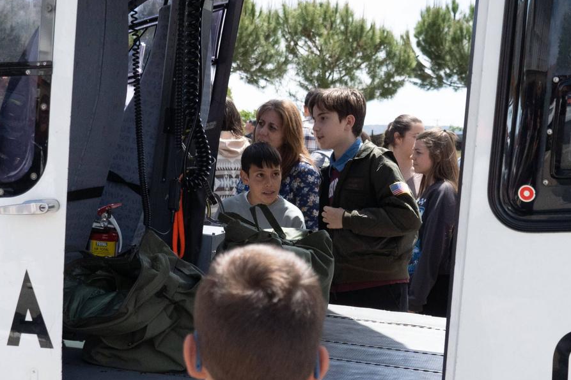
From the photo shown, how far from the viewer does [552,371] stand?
2180mm

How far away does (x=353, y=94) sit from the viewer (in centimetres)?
452

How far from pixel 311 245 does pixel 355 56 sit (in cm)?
2915

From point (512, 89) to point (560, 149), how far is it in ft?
0.64

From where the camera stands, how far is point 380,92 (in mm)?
32942

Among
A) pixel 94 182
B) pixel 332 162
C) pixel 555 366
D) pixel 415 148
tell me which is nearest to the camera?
pixel 555 366

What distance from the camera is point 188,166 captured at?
4.39 m

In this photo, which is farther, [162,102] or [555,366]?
[162,102]

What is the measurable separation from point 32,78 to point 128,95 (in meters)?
1.44

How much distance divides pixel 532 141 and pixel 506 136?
2.7 inches

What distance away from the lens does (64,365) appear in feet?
10.0

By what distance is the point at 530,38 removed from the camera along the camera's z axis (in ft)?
7.49

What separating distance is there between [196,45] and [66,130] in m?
1.79

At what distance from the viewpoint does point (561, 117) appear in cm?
226

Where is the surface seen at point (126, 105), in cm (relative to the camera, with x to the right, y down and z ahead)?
(-72, -38, 404)

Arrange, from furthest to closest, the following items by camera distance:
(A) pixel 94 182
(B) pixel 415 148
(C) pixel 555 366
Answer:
(B) pixel 415 148 > (A) pixel 94 182 > (C) pixel 555 366

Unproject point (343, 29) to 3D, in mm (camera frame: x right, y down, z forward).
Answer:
(2030, -5601, 31421)

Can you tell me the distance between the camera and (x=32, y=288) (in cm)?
251

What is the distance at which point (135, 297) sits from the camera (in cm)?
294

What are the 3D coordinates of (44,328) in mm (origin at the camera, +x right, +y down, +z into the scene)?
(-685, 395, 2515)

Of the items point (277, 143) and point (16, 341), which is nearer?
point (16, 341)

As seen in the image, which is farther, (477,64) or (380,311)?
(380,311)

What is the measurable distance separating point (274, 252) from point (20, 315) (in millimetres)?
1394
